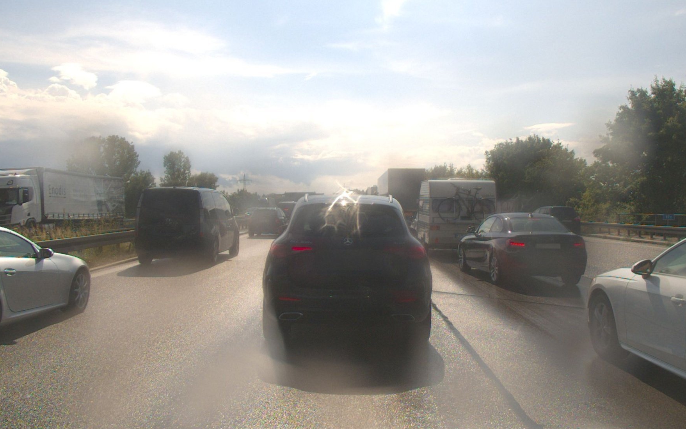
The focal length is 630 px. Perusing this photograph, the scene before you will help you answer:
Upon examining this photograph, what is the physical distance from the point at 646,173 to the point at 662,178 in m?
2.00

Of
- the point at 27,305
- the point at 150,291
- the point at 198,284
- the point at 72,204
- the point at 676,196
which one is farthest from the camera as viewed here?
the point at 72,204

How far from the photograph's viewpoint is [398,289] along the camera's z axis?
20.5 ft

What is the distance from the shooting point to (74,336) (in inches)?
297

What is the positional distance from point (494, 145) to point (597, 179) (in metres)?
23.2

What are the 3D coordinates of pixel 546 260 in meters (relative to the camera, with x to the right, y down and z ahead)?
(3.89, 0.84, 11.96)

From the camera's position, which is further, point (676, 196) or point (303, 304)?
point (676, 196)

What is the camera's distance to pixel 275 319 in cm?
630

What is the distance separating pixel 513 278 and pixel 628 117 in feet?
102

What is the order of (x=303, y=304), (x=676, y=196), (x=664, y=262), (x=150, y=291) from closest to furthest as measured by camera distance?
(x=664, y=262), (x=303, y=304), (x=150, y=291), (x=676, y=196)

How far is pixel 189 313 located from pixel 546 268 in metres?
6.80

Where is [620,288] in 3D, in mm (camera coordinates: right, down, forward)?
(2763, 700, 6251)

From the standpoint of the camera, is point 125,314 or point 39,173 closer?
point 125,314

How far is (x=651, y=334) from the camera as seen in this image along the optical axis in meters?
5.62

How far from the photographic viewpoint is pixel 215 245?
54.3 ft

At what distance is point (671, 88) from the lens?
3878cm

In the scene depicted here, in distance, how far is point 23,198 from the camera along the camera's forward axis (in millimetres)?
38313

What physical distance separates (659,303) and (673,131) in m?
34.4

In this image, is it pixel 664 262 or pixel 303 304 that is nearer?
pixel 664 262

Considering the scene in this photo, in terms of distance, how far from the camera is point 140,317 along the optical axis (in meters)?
8.90

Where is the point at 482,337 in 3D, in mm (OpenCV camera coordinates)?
(1683, 1409, 7570)

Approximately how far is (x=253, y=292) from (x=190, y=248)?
4483 mm

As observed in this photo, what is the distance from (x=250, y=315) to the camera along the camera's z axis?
8906 mm
